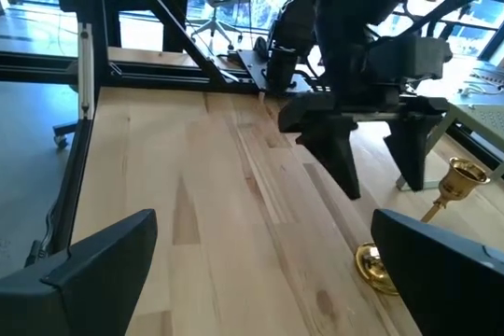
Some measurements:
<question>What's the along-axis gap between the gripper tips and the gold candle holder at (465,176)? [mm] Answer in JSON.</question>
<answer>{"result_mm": 139}</answer>
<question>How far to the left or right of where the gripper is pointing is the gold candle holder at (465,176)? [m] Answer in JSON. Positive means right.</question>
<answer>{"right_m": 0.178}</answer>
